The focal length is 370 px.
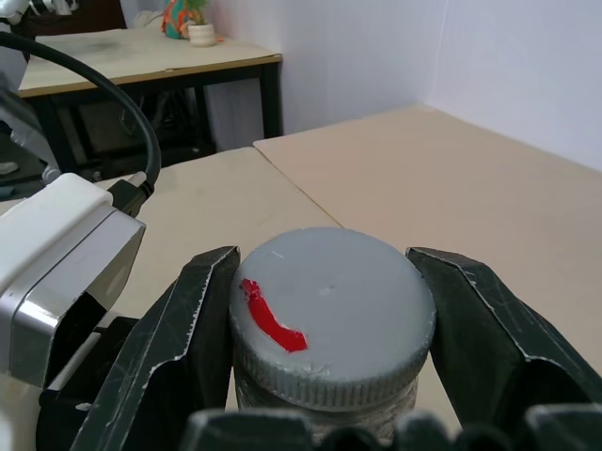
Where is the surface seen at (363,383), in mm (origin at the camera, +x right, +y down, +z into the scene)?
(12, 29, 66)

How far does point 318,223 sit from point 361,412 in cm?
38.5

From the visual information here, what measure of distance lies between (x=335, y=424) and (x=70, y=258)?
74 mm

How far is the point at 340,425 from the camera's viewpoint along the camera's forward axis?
70mm

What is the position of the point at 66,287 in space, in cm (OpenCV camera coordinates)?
(-5.5, 1.5, 8.7)

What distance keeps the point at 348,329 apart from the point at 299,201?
42.5cm

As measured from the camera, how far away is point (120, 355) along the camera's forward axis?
0.198 feet

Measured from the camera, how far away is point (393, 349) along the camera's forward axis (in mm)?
71

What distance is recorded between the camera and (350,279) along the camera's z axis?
0.084 metres

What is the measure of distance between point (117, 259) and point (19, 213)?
26 mm

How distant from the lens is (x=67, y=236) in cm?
9.3

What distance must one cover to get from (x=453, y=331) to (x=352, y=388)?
0.026 metres

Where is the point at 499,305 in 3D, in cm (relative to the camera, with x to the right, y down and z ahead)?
(3.6, 1.5, 6.5)

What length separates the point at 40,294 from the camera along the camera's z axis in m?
0.083

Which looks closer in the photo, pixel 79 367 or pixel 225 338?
pixel 225 338

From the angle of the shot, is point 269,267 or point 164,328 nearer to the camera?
point 164,328

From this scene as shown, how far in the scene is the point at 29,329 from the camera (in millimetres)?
82

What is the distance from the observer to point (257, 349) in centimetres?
7.1

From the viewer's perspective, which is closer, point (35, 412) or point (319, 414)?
point (319, 414)

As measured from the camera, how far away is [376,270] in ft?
0.287
